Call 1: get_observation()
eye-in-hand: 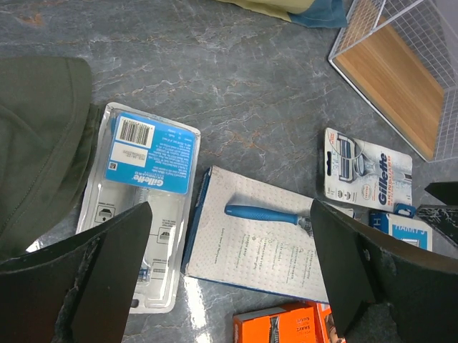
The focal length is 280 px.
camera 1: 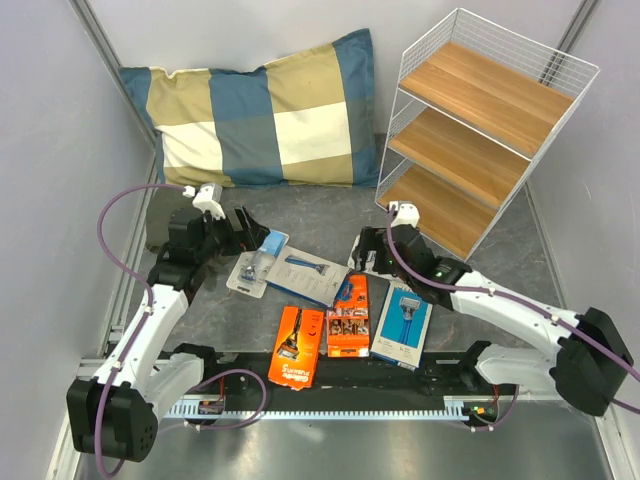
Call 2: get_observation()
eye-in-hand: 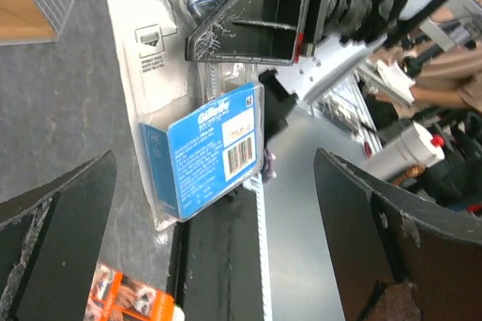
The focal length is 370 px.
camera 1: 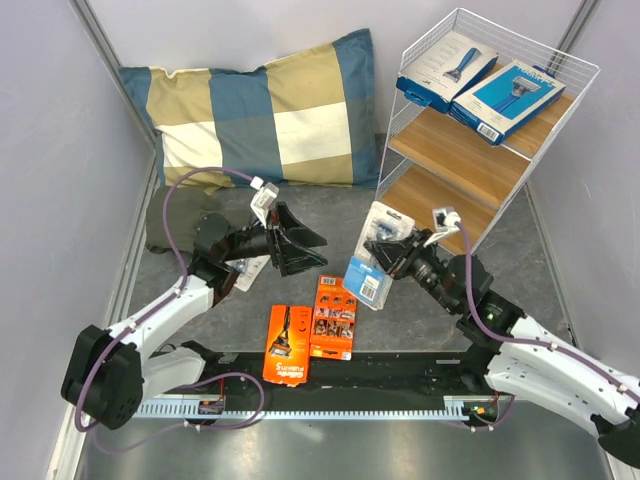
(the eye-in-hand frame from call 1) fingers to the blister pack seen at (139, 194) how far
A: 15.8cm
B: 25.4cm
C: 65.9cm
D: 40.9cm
A
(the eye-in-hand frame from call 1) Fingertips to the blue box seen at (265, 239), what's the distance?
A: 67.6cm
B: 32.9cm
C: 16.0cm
C
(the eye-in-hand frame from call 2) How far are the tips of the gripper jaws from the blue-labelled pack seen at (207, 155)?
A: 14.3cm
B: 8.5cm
B
